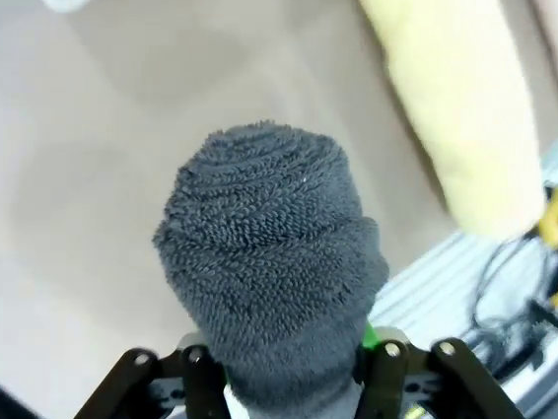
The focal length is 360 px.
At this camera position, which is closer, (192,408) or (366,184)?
(192,408)

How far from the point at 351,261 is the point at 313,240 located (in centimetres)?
1.3

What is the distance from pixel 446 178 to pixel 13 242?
326 mm

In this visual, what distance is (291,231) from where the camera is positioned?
94 millimetres

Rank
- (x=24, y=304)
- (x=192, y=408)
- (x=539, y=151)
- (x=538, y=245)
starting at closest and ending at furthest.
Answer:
1. (x=192, y=408)
2. (x=24, y=304)
3. (x=539, y=151)
4. (x=538, y=245)

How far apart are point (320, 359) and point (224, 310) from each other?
33 millimetres

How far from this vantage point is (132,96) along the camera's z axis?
0.677 ft

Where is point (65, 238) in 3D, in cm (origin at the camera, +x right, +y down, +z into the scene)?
(-15.5, 2.1, 22.8)

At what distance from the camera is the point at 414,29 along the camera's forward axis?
17.5cm

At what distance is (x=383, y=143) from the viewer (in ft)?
0.822

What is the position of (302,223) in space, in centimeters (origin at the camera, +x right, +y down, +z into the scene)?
(0.6, 0.4, 9.5)

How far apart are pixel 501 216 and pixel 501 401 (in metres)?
0.178

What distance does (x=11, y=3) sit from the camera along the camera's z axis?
0.534ft

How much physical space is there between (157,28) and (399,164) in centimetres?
19.6

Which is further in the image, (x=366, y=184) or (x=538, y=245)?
(x=538, y=245)

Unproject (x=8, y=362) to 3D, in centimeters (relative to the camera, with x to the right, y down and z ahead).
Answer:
(-26.2, 14.7, 25.1)

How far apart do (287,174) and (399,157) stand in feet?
0.614

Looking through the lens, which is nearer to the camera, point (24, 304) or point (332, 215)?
point (332, 215)

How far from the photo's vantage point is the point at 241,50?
21.0cm

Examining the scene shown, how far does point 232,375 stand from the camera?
10.1cm

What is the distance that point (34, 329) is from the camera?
0.246m

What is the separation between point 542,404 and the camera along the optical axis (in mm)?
673

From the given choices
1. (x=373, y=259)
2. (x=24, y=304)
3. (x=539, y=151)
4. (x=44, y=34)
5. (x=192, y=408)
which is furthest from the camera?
(x=539, y=151)
